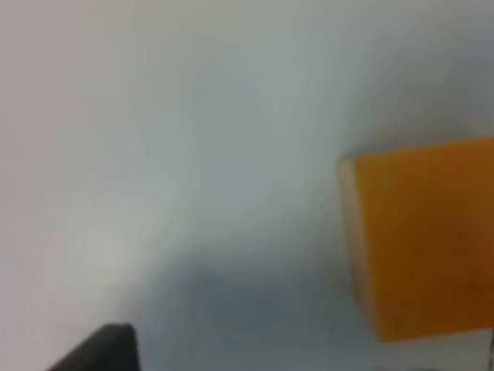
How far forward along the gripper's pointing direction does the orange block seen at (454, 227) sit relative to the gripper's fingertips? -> 0.3 inches
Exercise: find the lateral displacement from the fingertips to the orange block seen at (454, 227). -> right 1.1 inches
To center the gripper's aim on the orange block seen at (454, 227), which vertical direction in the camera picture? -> up
